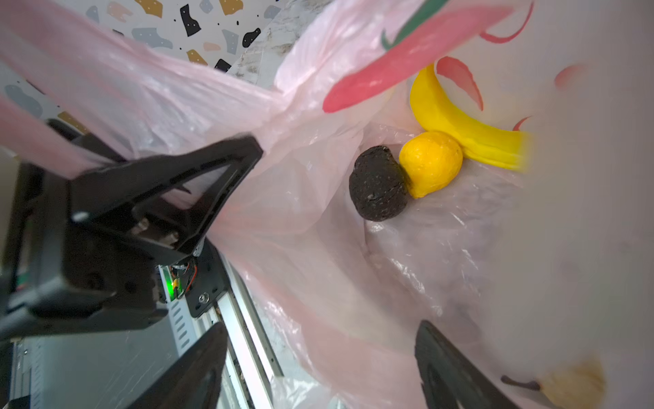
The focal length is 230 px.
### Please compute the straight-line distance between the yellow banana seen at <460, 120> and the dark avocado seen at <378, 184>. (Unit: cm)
10.0 centimeters

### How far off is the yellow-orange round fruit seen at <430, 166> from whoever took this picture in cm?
20.6 centimeters

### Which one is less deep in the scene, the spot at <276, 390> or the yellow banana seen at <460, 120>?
the yellow banana seen at <460, 120>

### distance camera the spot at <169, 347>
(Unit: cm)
33.0 centimeters

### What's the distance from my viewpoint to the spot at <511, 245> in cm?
20.3 centimeters

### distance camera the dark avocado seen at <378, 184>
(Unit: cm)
21.1 centimeters

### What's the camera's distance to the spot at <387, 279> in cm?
23.7 centimeters

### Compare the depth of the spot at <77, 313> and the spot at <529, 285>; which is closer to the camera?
the spot at <77, 313>

